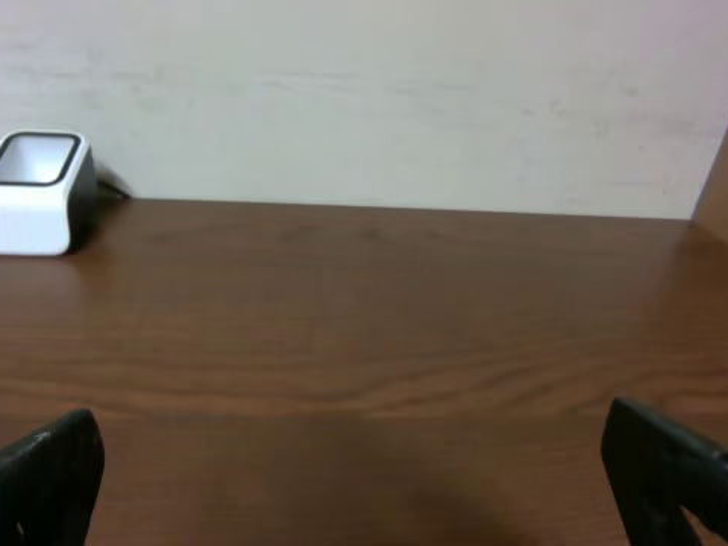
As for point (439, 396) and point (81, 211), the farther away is point (81, 211).
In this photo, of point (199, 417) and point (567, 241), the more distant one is point (567, 241).
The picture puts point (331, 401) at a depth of 0.331 meters.
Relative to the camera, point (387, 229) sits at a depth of 0.565 meters.
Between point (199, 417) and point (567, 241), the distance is 0.457 meters.
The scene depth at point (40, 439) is 0.076 meters.
